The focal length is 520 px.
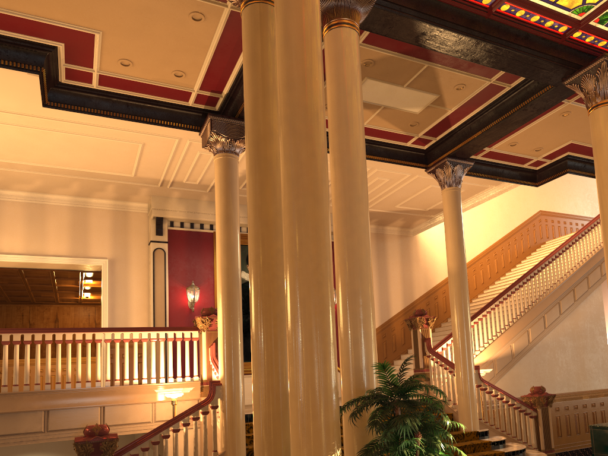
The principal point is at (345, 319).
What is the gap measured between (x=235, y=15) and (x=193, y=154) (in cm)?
401

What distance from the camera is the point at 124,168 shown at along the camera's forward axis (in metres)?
10.0

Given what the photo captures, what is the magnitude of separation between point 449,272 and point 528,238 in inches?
373

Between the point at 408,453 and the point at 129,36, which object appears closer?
the point at 408,453

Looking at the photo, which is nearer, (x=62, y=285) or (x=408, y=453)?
(x=408, y=453)

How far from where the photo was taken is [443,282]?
1575 centimetres

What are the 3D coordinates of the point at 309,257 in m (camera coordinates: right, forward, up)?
(-0.25, 3.54, 0.43)

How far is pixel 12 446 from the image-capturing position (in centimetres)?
1459

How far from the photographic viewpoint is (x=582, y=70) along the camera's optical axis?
687 cm

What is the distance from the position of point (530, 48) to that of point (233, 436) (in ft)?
20.8

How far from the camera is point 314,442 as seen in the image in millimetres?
3399

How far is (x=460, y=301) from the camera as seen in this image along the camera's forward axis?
933 centimetres

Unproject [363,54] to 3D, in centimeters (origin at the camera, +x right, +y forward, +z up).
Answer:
(19, 678, 349)

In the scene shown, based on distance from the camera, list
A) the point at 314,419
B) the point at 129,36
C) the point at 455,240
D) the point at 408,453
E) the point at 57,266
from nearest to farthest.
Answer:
the point at 314,419, the point at 408,453, the point at 129,36, the point at 455,240, the point at 57,266

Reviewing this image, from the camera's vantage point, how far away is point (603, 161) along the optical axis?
6.75 metres

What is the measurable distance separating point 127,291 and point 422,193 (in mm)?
7198

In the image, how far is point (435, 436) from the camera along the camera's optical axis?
3877 millimetres

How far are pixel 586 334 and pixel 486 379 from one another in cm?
351

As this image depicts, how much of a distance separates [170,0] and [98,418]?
5.57m

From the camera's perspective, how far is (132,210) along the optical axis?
11.8m

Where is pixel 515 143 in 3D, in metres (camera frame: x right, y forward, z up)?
(3.17, 9.73, 3.33)

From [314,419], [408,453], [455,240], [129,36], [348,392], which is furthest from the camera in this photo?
[455,240]

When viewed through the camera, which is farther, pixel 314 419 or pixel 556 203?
pixel 556 203
